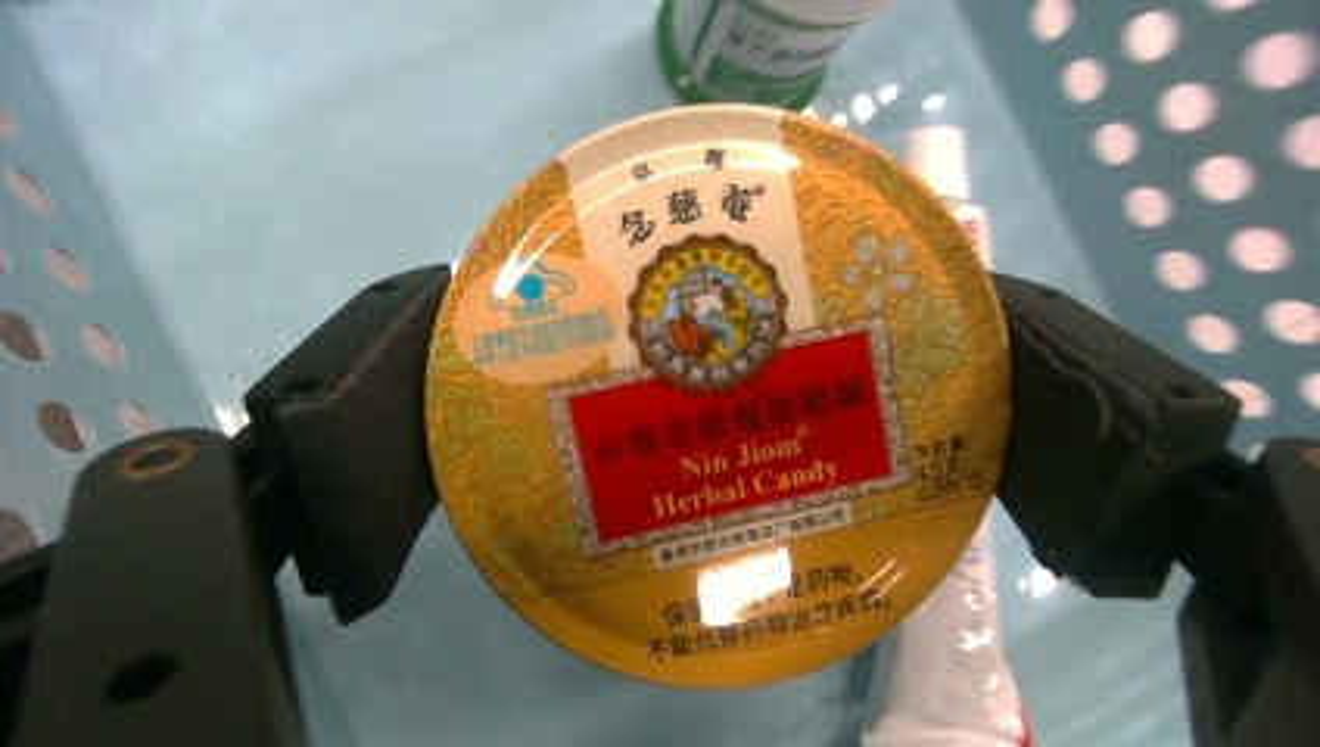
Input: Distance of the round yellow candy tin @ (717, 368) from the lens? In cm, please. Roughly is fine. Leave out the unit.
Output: 8
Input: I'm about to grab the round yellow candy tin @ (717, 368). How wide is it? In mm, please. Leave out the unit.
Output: 70
